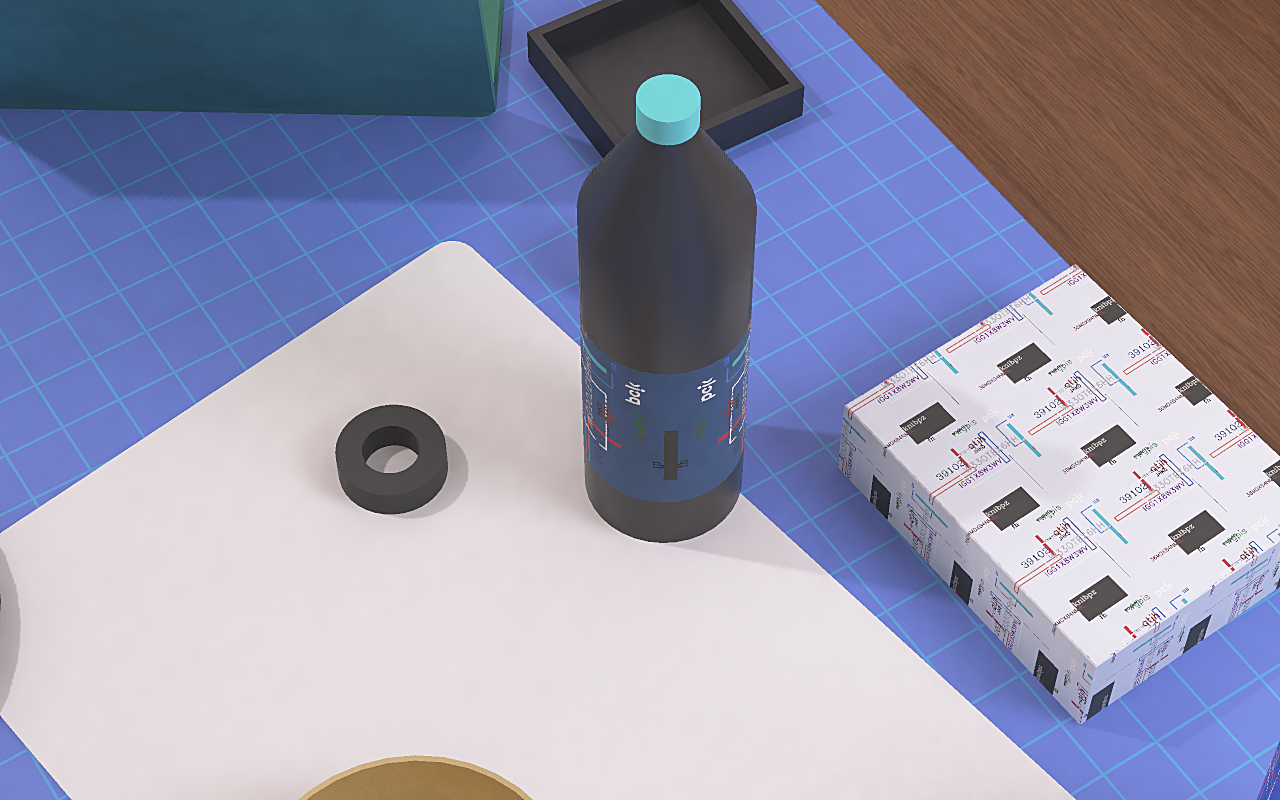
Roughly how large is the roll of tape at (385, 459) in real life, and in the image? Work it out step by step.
True size: about 6.0 cm
Endpoints: (337, 466), (446, 452)
Size in the image = sqrt((446 - 337)^2 + (466 - 452)^2) = 110 px
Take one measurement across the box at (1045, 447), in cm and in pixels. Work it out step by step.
True size: about 21.2 cm
Endpoints: (947, 343), (1216, 629)
Size in the image = sqrt((1216 - 947)^2 + (629 - 343)^2) = 393 px
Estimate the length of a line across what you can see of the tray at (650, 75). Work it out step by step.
True size: about 15.0 cm
Endpoints: (545, 82), (789, 68)
Size in the image = sqrt((789 - 545)^2 + (82 - 68)^2) = 244 px
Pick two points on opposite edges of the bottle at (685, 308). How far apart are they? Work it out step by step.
True size: about 8.5 cm
Endpoints: (580, 308), (751, 308)
Size in the image = 751 - 580 = 171 px
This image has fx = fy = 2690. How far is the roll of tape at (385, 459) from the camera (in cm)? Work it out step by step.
Distance from the camera = focal length * true size / size in the image = 2690 * 6.0 / 110 = 146.7 cm
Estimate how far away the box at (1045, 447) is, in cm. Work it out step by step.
Distance from the camera = focal length * true size / size in the image = 2690 * 21.2 / 393 = 145.1 cm
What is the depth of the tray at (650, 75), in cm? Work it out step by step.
Distance from the camera = focal length * true size / size in the image = 2690 * 15.0 / 244 = 165.4 cm
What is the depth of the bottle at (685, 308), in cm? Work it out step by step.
Distance from the camera = focal length * true size / size in the image = 2690 * 8.5 / 171 = 133.7 cm
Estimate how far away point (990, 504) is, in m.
1.42
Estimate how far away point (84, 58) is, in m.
1.59
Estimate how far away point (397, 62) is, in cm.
158.2
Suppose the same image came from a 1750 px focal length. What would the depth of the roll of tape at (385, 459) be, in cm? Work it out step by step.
Distance from the camera = focal length * true size / size in the image = 1750 * 6.0 / 110 = 95.5 cm
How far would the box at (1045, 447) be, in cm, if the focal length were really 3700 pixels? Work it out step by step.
Distance from the camera = focal length * true size / size in the image = 3700 * 21.2 / 393 = 199.6 cm
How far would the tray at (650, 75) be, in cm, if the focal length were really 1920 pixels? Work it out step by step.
Distance from the camera = focal length * true size / size in the image = 1920 * 15.0 / 244 = 118.0 cm
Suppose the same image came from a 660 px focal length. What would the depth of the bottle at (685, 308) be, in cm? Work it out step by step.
Distance from the camera = focal length * true size / size in the image = 660 * 8.5 / 171 = 32.8 cm
